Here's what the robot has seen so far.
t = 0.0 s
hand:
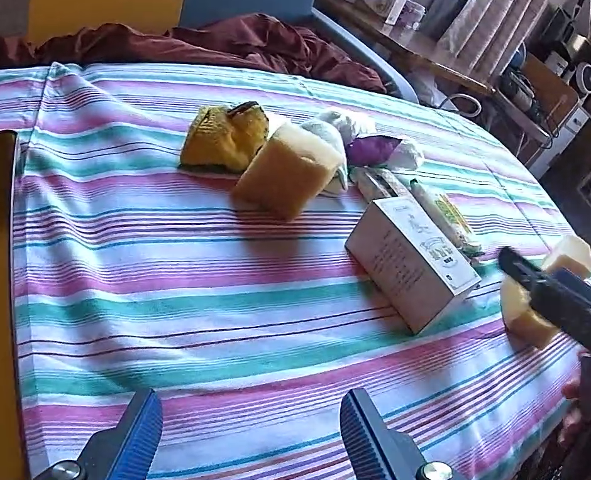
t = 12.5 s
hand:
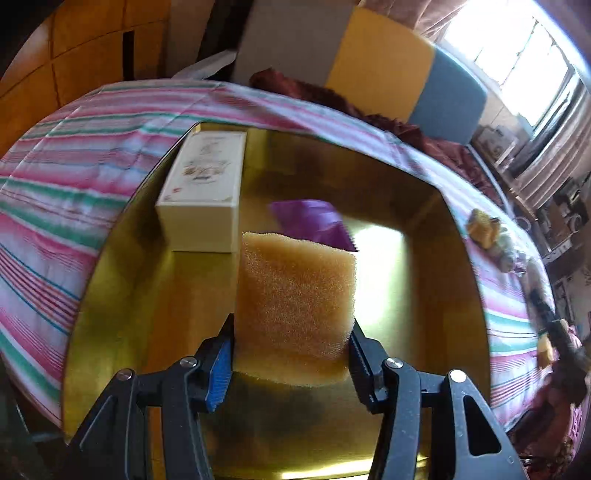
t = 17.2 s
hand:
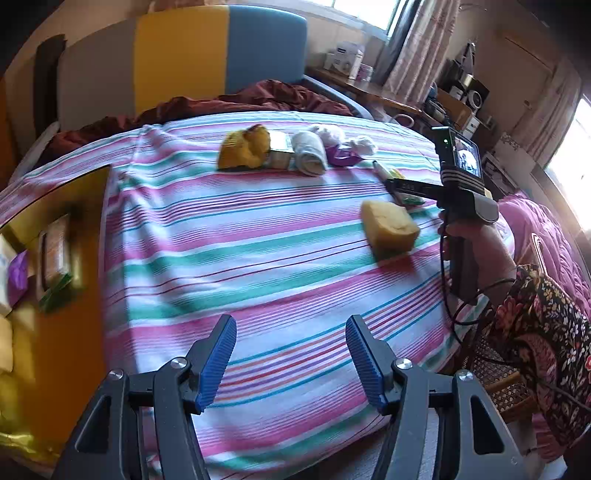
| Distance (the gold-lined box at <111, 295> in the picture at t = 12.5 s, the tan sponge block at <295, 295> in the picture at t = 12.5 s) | 0.112 m. |
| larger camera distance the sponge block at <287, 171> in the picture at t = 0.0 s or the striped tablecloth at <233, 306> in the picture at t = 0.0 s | The sponge block. |
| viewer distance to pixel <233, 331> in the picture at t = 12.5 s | 0.099 m. |
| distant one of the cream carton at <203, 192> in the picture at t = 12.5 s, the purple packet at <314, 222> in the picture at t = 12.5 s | The purple packet. |
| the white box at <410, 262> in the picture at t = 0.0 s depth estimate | 0.274 m. |
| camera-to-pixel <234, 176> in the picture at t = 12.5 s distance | 0.143 m. |
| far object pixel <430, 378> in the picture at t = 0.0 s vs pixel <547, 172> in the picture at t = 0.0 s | Pixel <547, 172> in the picture at t = 0.0 s. |
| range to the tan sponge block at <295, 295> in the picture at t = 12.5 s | 0.097 m. |
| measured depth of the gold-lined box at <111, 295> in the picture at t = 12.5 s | 0.106 m. |
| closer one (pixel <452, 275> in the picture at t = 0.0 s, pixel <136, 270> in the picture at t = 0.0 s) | Pixel <136, 270> in the picture at t = 0.0 s. |
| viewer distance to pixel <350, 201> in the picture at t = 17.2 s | 0.291 m. |
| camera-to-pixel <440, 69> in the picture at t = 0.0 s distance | 1.034 m. |
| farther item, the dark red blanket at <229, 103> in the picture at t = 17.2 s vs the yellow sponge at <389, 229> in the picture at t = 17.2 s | The dark red blanket. |
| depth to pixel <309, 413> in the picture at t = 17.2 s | 0.140 m. |
